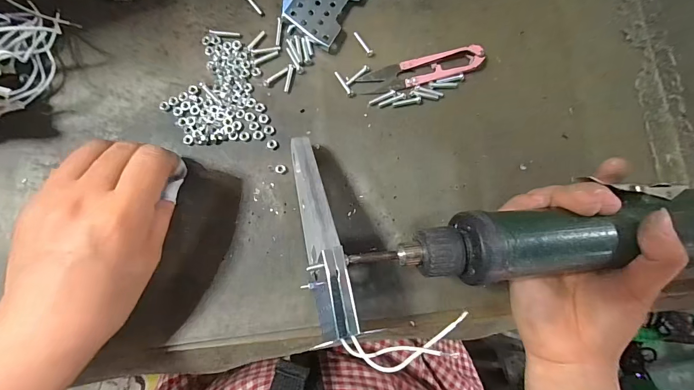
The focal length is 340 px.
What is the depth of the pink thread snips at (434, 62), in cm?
26.8
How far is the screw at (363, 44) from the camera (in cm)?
27.0
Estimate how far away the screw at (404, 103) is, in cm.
26.4
